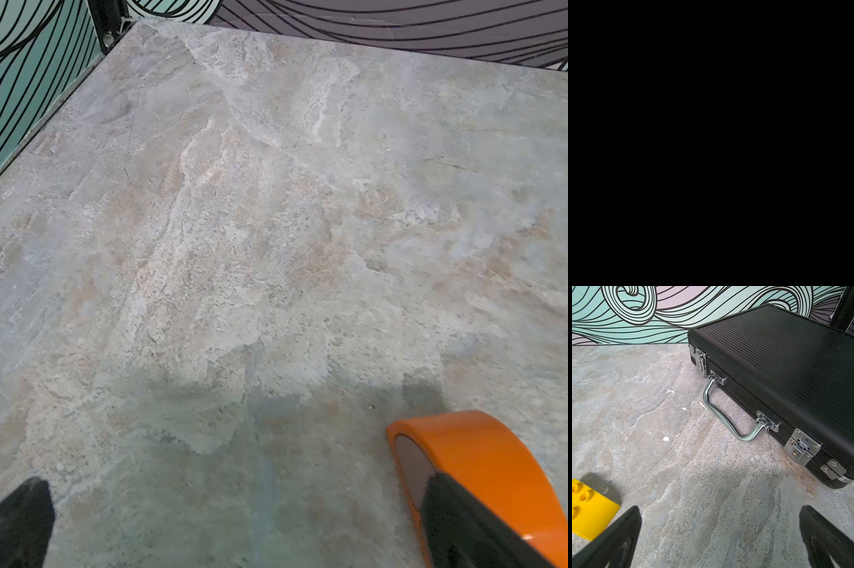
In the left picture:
How far forward of the tool tip is the orange round-topped brick at (485,454), along the tool axis?
A: 25 mm
B: 15 mm
=> A
Which way is the orange round-topped brick at (485,454), left or right of the gripper jaws?
A: left
B: right
=> B
